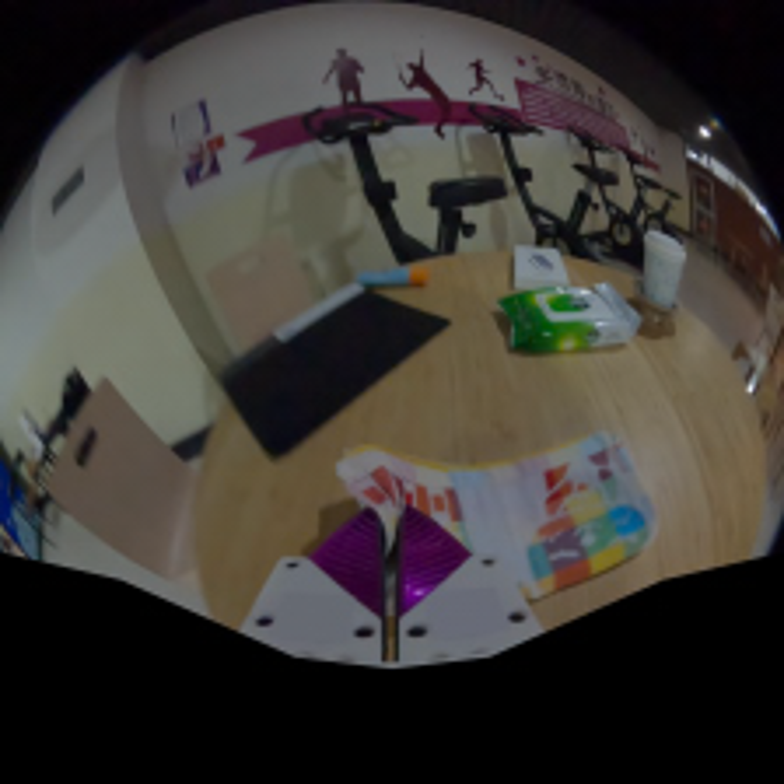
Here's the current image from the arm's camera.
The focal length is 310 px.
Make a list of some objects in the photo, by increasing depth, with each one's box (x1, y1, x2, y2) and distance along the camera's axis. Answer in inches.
1. green wet wipes pack: [497, 284, 640, 354]; 14.6 in
2. black clipboard: [220, 290, 448, 455]; 16.1 in
3. white square box: [514, 245, 570, 290]; 19.9 in
4. black exercise bike: [301, 105, 508, 266]; 33.6 in
5. black exercise bike: [567, 126, 644, 270]; 81.7 in

